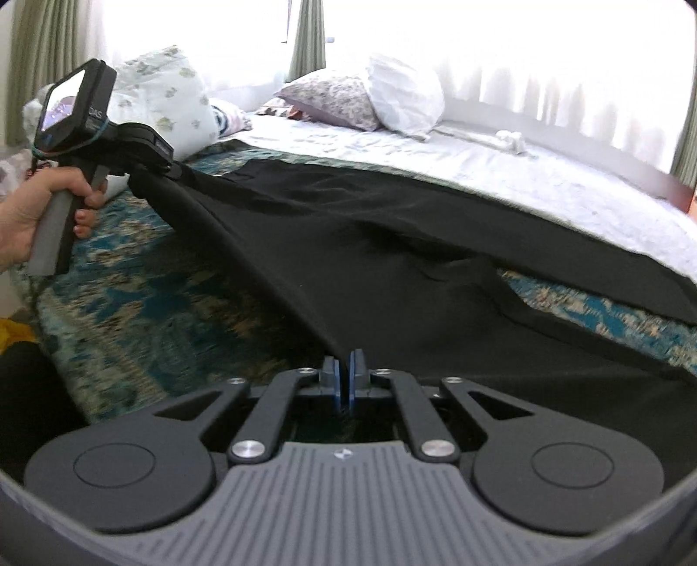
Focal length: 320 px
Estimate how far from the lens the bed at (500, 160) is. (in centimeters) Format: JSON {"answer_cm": 88.8}
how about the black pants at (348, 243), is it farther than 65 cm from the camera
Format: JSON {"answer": false}
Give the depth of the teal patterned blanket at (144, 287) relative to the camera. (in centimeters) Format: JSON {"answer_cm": 29.1}
